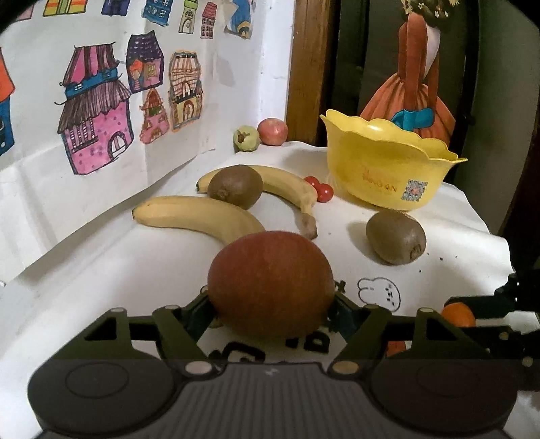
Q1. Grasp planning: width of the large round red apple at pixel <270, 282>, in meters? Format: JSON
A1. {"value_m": 0.065}

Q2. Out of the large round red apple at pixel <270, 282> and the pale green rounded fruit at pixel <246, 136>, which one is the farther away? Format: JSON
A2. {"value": "pale green rounded fruit"}

